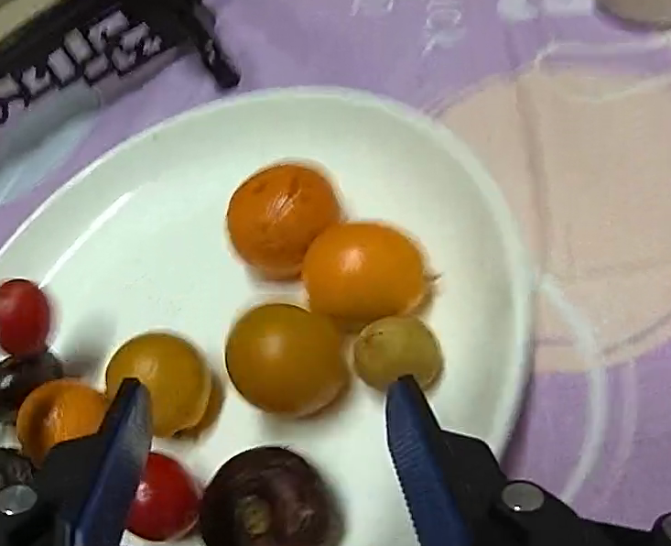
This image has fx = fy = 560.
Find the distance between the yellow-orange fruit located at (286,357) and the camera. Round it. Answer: 6 inches.
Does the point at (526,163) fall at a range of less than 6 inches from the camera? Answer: No.
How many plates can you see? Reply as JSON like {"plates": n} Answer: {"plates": 1}
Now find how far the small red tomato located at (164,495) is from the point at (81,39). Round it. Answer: 14 inches.
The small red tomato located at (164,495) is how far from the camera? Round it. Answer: 6 inches.
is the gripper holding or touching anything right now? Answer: It doesn't look like it's holding anything; the fingers are open, though I can't tell if they're brushing any of the nearby fruit.
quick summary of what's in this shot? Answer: Small round fruits in red, orange, yellow-green and dark colours on a white plate, set on a purple patterned surface with two black gripper fingers in front.
